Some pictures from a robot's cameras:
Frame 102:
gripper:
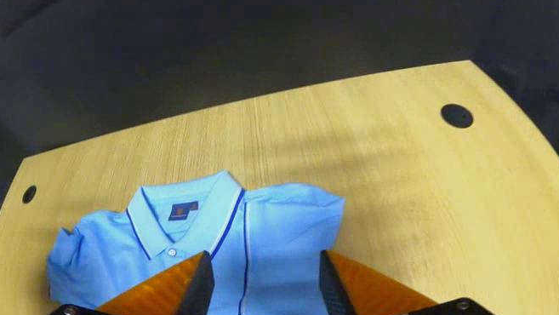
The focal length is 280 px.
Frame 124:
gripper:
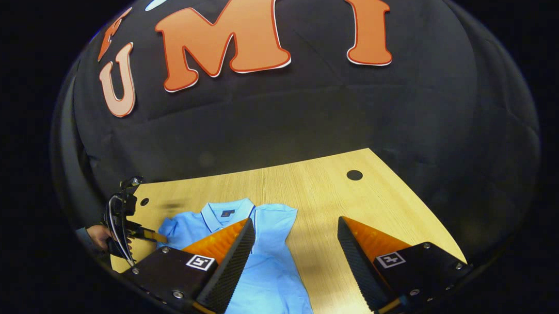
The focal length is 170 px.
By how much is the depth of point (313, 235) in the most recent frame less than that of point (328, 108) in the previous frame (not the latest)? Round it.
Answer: 0.05 meters.
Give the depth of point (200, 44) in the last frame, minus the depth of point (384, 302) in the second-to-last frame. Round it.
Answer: 0.19 meters.
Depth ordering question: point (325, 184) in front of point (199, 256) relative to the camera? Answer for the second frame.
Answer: No.
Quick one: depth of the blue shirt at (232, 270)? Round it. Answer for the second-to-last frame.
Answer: Around 0.26 meters.
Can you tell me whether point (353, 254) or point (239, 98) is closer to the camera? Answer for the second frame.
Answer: Point (353, 254).
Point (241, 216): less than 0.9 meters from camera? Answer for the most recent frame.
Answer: Yes.
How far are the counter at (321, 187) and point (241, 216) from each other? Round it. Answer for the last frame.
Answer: Around 0.24 meters.
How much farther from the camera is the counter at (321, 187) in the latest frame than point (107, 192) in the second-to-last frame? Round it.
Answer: 0.09 meters.
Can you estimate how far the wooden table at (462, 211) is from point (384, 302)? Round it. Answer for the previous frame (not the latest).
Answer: Around 0.22 meters.
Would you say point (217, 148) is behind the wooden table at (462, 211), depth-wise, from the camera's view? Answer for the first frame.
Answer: Yes.
